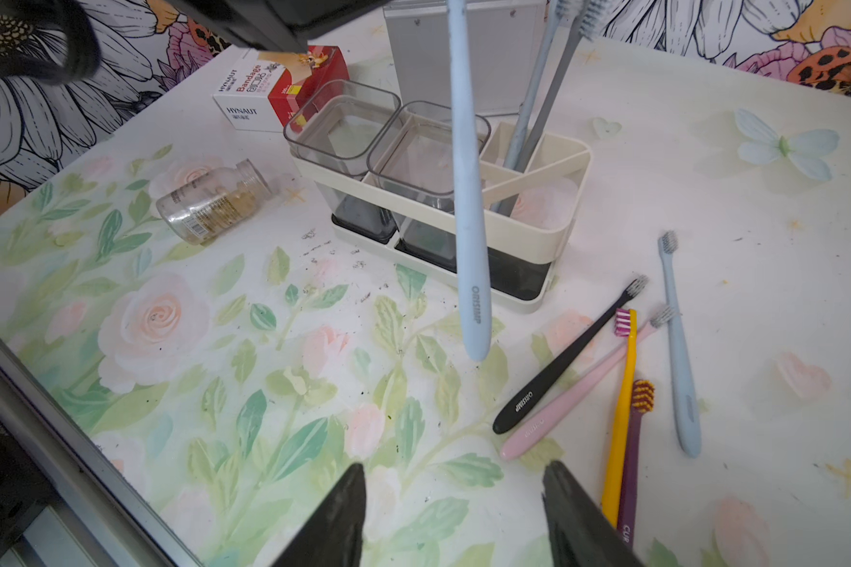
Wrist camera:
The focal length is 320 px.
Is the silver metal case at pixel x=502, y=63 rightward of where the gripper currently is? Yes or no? yes
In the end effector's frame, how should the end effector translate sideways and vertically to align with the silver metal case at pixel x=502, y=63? right 5.0 centimetres and up 13.8 centimetres
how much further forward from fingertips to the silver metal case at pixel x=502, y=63 36.4 centimetres
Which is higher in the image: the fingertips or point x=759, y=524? the fingertips
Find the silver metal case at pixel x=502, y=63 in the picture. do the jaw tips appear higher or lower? lower
